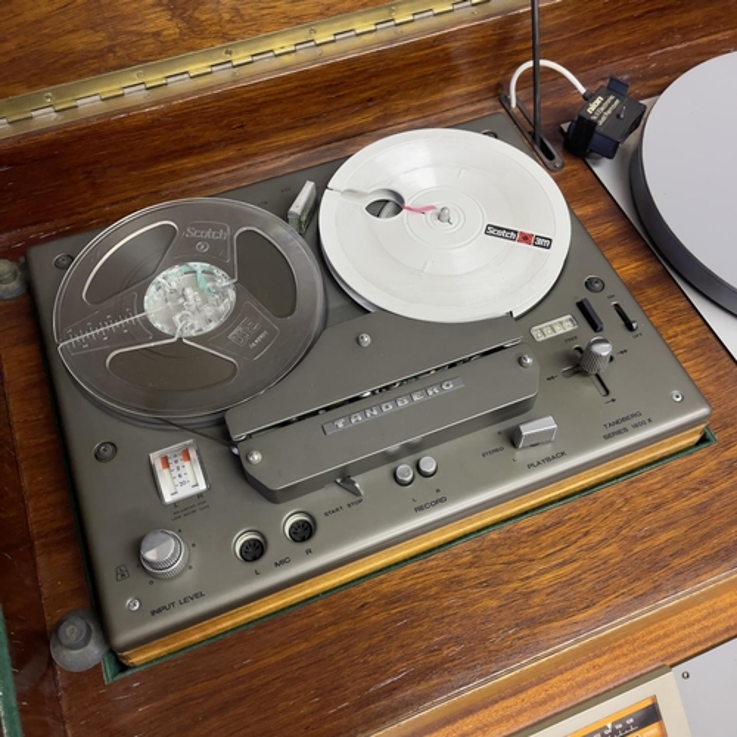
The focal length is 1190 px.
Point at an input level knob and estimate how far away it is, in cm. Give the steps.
Location: (164, 553)
Endpoints: (146, 535), (180, 572)
Size in the image = sqrt((180 - 146)^2 + (572 - 535)^2) = 50 px
Physical size ≈ 3.0 cm
Distance = focal length * physical size / size in the image = 1190 * 3.0 / 50 = 71.4 cm
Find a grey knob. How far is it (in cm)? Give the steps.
Location: (78, 641)
Endpoints: (72, 671), (86, 609)
Size in the image = sqrt((86 - 72)^2 + (671 - 609)^2) = 64 px
Physical size ≈ 3.8 cm
Distance = focal length * physical size / size in the image = 1190 * 3.8 / 64 = 70.7 cm
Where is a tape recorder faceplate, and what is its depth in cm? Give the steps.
Location: (341, 376)
Endpoints: (70, 459), (624, 294)
Size in the image = sqrt((624 - 70)^2 + (459 - 294)^2) = 578 px
Physical size ≈ 37.5 cm
Distance = focal length * physical size / size in the image = 1190 * 37.5 / 578 = 77.2 cm
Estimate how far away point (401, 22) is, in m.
0.877
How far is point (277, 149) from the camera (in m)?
0.911
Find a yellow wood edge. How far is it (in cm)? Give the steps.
Location: (410, 549)
Endpoints: (123, 659), (702, 434)
Size in the image = sqrt((702 - 123)^2 + (659 - 434)^2) = 621 px
Physical size ≈ 39.5 cm
Distance = focal length * physical size / size in the image = 1190 * 39.5 / 621 = 75.7 cm
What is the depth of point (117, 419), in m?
0.767
